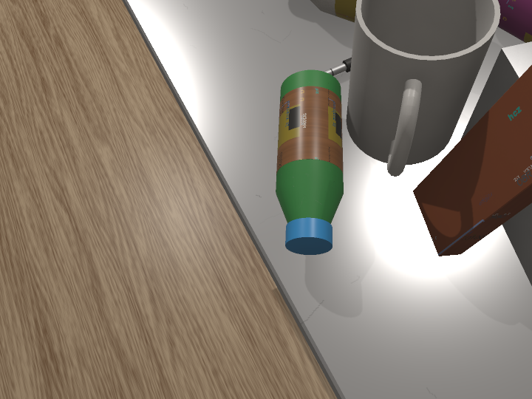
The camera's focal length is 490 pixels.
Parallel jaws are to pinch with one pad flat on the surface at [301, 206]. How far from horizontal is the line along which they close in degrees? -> 63 degrees.
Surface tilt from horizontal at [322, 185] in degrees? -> 32 degrees.
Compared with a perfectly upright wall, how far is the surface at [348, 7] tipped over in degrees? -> 4 degrees.
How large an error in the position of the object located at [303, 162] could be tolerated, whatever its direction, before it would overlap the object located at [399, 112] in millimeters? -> 5 mm.
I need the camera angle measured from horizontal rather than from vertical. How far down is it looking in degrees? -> 62 degrees.
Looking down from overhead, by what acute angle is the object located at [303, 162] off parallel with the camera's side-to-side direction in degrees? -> 87 degrees.
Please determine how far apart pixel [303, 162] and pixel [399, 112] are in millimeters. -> 68 mm.
